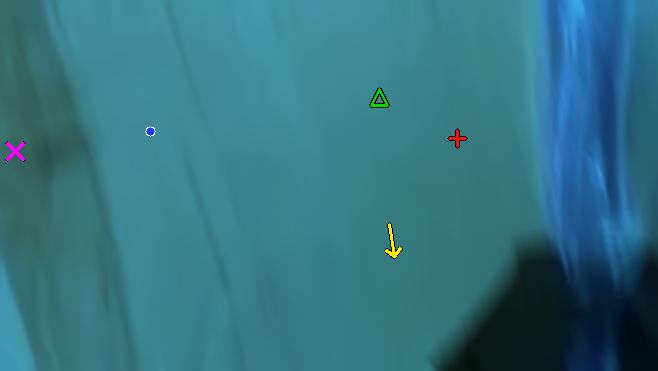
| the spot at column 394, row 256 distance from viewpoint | 9.2 cm |
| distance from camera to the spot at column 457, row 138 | 8.9 cm |
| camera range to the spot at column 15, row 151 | 9.7 cm |
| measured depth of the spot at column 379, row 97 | 9.0 cm |
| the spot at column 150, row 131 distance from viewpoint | 9.4 cm |
